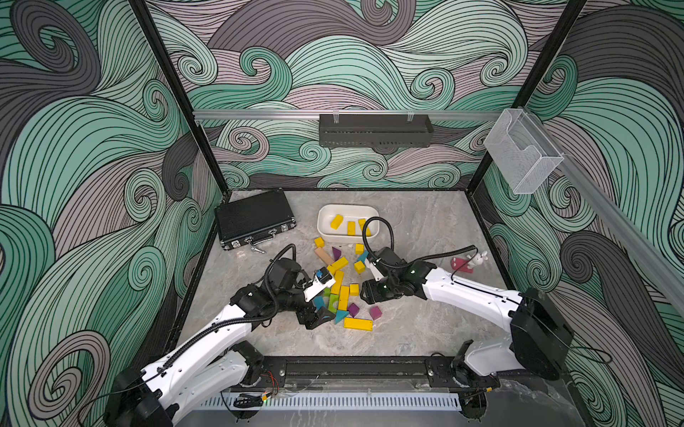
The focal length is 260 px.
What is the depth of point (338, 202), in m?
1.19
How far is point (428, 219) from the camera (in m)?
1.13
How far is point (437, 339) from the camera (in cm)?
81.3
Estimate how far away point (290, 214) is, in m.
1.08
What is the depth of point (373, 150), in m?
1.13
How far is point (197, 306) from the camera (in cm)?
87.6
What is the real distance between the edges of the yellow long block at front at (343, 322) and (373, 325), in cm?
9.5
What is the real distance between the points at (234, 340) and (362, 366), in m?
0.43
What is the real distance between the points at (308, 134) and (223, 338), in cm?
80.5
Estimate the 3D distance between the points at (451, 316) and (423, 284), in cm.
39.1
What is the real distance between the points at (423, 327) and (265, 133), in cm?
92.4
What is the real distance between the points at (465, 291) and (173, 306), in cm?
92.0
